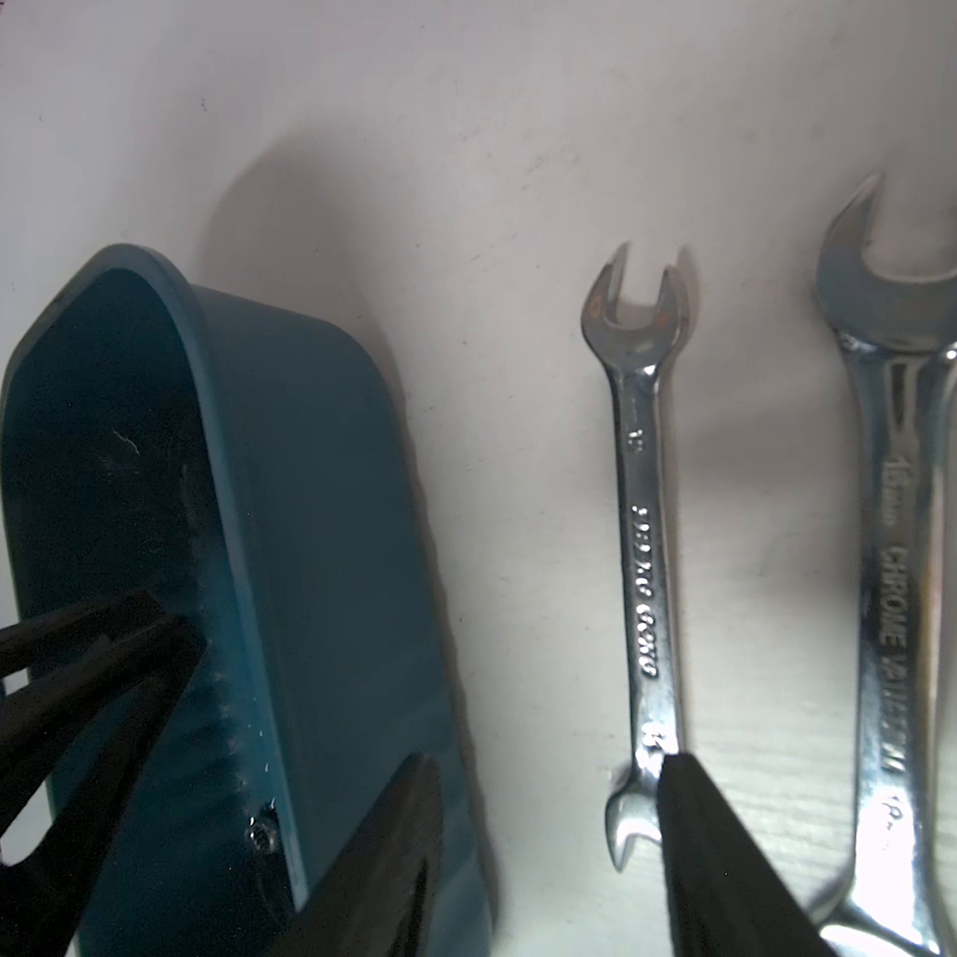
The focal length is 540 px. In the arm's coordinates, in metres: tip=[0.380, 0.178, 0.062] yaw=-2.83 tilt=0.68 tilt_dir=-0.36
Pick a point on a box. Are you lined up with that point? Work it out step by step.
Box: pixel (307, 498)
Spot straight below the gripper: (642, 683)
Gap right in the image ≈ -0.073 m
Gap up in the image ≈ 0.042 m
Image right, in the arm's axes = (cos(yaw), sin(yaw)) = (cos(-2.83), sin(-2.83)) = (-0.952, -0.307)
Image up, in the arm's axes = (-sin(yaw), cos(yaw)) = (0.307, -0.952)
Move = gap right · image right + gap up · image up = -0.073 · (-0.952, -0.307) + 0.042 · (0.307, -0.952) = (0.082, -0.018) m
Target = tip + move = (0.380, 0.178) + (0.082, -0.018) = (0.462, 0.160) m
Length of the move = √(0.082² + (-0.018)²) = 0.084 m
Lined up (within 0.02 m)? 0.084 ≥ 0.02, so no
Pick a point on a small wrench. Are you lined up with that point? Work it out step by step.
Small wrench: pixel (647, 530)
Spot straight below the gripper: (642, 683)
Gap right in the image ≈ 0.001 m
Gap up in the image ≈ 0.035 m
Image right, in the arm's axes = (cos(yaw), sin(yaw)) = (cos(-2.83), sin(-2.83)) = (-0.952, -0.307)
Image up, in the arm's axes = (-sin(yaw), cos(yaw)) = (0.307, -0.952)
Move = gap right · image right + gap up · image up = 0.001 · (-0.952, -0.307) + 0.035 · (0.307, -0.952) = (0.010, -0.034) m
Target = tip + move = (0.380, 0.178) + (0.010, -0.034) = (0.390, 0.144) m
Length of the move = √(0.010² + (-0.034)²) = 0.035 m
Lined up (within 0.02 m)? 0.035 ≥ 0.02, so no
